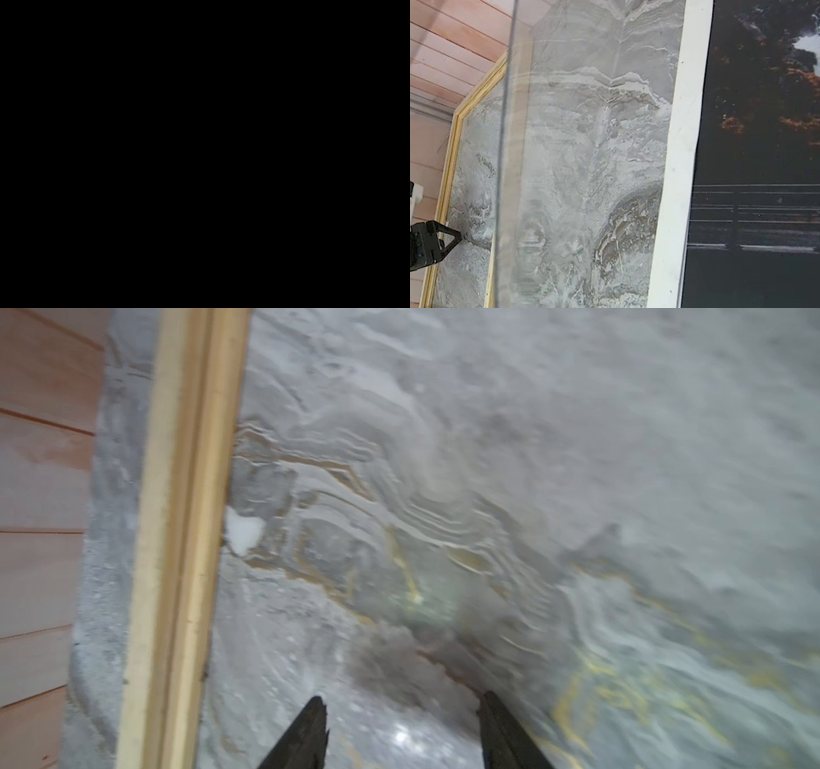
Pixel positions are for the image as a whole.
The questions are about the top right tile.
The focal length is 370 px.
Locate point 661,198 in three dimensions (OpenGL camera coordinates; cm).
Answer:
(3.1, -3.2, -30.6)

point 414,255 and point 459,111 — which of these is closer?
point 414,255

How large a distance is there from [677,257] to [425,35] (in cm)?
60.0

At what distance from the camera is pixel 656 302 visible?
0.28 meters

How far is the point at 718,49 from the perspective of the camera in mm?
306

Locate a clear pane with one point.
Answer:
(521,63)

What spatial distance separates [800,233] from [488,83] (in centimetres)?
60.1

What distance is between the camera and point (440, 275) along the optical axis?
666 millimetres

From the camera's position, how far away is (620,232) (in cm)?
33.4

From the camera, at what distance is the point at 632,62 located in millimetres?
385

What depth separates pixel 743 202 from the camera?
0.26 metres

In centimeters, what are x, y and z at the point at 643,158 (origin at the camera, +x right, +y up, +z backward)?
(2.0, -0.3, -33.8)

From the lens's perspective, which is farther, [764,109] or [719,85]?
[719,85]

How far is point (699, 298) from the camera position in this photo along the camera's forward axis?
0.860 feet

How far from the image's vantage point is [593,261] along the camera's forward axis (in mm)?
350

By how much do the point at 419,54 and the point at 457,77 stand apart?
100 millimetres

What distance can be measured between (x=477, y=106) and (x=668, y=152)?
21.83 inches

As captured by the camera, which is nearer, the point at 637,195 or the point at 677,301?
the point at 677,301
